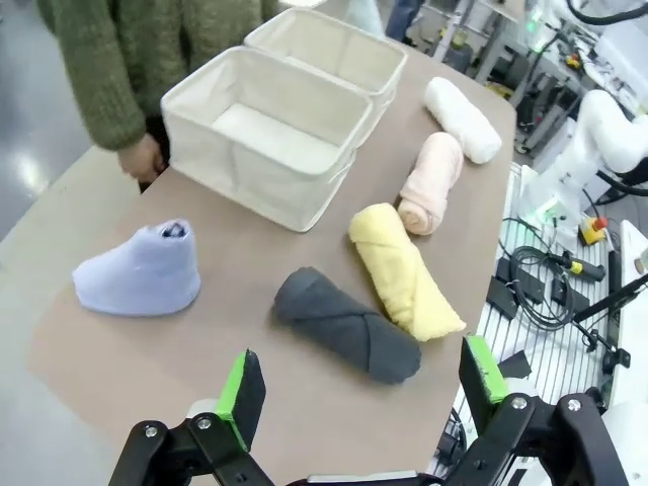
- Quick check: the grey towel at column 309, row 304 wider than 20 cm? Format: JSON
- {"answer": false}
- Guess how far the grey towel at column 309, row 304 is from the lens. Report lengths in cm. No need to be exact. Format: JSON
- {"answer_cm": 45}
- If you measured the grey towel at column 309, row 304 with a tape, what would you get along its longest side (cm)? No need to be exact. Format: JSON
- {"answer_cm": 21}
